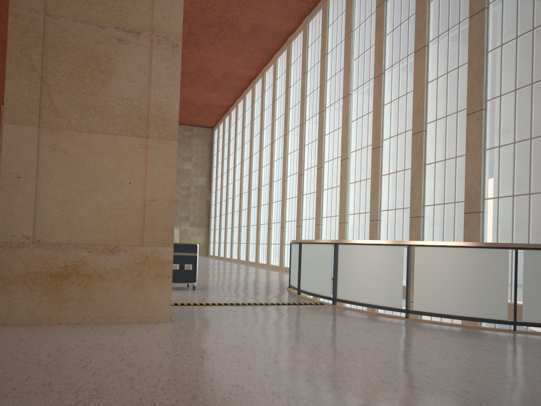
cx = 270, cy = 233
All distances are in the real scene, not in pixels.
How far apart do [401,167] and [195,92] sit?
3359 centimetres

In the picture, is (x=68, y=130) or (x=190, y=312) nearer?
(x=68, y=130)

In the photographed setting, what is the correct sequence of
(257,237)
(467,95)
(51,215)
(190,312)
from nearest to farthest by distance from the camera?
(51,215) < (190,312) < (467,95) < (257,237)

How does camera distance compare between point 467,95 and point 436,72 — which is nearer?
point 467,95

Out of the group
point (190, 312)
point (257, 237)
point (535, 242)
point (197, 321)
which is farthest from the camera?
point (257, 237)

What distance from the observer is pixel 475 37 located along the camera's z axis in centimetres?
1641

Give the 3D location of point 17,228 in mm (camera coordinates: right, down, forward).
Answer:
(-4459, -98, 8228)

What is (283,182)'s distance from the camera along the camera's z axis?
115 ft

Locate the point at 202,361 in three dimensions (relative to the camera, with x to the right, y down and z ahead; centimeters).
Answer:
(-90, 167, 613)

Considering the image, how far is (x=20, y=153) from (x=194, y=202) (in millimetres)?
55216

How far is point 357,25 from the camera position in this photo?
25.2 m

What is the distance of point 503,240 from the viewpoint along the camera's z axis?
15.0m

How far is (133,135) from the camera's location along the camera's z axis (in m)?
8.89

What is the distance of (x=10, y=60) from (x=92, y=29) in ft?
5.05

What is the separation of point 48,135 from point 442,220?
1424 cm

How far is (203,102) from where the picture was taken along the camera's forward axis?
172ft

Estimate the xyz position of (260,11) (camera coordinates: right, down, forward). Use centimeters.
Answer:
(-70, -1500, 3165)

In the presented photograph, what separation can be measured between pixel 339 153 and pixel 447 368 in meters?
21.4

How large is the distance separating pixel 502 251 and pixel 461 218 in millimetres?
7775

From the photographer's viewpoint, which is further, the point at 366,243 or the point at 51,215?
the point at 366,243

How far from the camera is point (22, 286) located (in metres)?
8.24

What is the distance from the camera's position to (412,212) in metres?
19.5

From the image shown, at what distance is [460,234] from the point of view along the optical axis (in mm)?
16923
